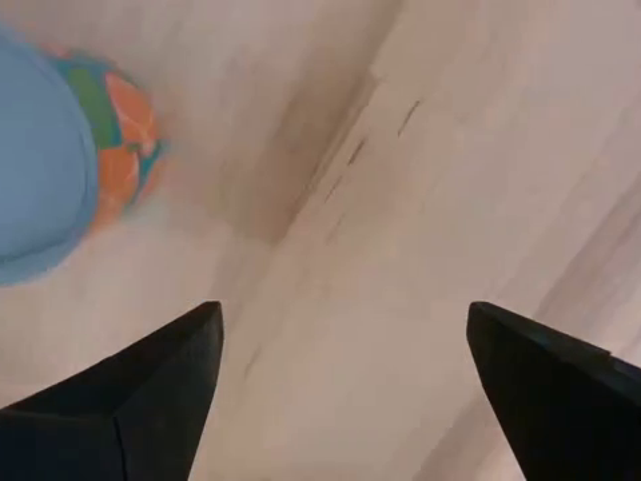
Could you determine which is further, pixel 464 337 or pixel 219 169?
pixel 464 337

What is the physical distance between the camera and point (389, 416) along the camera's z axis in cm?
19.9

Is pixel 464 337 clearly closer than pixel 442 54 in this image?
No

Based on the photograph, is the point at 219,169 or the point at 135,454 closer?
the point at 135,454

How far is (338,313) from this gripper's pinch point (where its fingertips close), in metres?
0.073

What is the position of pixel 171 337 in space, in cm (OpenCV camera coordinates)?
(-2.8, 1.8, 8.1)

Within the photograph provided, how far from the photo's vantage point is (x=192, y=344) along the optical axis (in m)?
0.082

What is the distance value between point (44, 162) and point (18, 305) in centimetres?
10.3

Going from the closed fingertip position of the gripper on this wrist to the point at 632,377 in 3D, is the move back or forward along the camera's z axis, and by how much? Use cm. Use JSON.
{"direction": "back", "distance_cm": 4.2}

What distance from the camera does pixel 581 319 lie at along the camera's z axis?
0.193 meters

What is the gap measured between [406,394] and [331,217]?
0.090 meters

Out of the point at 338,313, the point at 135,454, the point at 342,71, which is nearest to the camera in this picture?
the point at 135,454

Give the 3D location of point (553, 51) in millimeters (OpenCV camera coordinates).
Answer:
(85, -69, 159)

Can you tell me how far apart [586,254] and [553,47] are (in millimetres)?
85

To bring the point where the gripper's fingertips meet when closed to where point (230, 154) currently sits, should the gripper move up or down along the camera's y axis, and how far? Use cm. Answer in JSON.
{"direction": "up", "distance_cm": 5.1}

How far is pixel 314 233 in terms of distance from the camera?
17.1 cm

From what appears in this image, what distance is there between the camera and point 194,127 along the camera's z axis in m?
0.156

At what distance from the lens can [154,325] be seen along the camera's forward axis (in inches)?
6.96

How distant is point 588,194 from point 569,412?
13.1 cm

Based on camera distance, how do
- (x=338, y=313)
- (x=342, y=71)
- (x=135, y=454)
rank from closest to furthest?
(x=135, y=454)
(x=342, y=71)
(x=338, y=313)

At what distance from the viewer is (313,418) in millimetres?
196

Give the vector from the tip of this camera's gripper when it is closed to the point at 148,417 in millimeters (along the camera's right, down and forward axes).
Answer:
(-35, 8, -44)

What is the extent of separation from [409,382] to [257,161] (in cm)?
11.8

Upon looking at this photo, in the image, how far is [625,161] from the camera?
0.173 metres

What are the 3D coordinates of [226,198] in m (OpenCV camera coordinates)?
(-0.036, -0.016, 0.164)

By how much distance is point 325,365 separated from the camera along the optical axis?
188 millimetres

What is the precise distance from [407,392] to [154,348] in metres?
0.147
